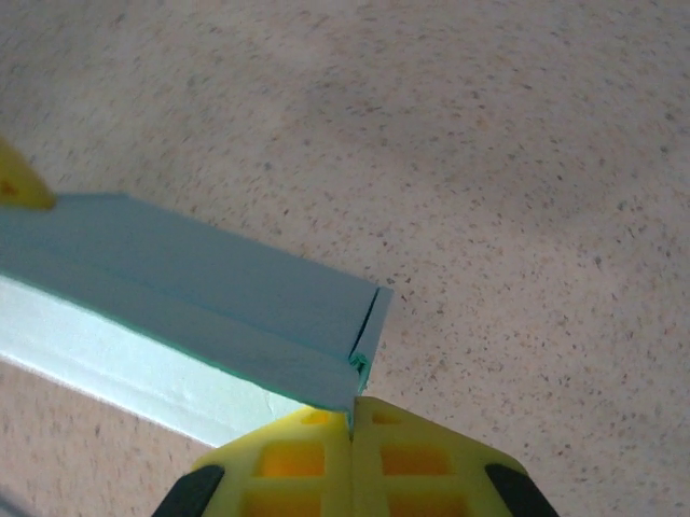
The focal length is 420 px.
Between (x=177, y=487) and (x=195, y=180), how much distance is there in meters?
0.220

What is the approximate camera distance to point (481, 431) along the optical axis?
0.229m

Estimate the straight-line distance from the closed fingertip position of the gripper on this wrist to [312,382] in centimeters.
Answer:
1.2

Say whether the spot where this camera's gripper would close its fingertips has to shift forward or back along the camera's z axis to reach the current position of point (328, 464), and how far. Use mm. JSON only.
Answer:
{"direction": "back", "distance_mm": 28}

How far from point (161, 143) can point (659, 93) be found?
28.2 cm

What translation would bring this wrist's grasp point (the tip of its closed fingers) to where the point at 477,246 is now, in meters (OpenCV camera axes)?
(0.070, -0.044, 0.138)

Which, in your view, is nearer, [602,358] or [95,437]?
[602,358]

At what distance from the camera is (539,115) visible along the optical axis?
0.229m

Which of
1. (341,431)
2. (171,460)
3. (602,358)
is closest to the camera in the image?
(341,431)

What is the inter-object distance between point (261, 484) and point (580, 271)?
0.216 m

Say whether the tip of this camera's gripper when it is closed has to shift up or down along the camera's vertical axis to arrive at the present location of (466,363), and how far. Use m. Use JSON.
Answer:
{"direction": "down", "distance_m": 0.021}

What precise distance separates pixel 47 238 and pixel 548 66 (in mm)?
247

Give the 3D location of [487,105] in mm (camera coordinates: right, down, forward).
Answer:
(78, -87, 232)

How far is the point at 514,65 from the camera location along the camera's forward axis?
0.231 m

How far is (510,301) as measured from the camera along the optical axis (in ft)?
0.750

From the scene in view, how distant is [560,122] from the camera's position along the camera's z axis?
22.7cm

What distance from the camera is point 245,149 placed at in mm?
249

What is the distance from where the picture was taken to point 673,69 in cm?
22.1

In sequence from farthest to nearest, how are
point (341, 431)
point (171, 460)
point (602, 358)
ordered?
point (171, 460)
point (602, 358)
point (341, 431)

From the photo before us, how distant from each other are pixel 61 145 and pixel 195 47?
106 millimetres

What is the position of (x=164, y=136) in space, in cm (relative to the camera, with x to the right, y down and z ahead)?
(-11.1, -7.7, 25.6)

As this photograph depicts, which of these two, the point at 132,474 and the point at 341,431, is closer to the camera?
the point at 341,431

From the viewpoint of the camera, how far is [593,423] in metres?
0.222

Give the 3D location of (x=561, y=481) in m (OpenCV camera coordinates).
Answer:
(0.115, 0.117, 0.223)

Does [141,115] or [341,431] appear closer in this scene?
[341,431]

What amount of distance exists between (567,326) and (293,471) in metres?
0.198

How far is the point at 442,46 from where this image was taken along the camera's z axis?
0.775 ft
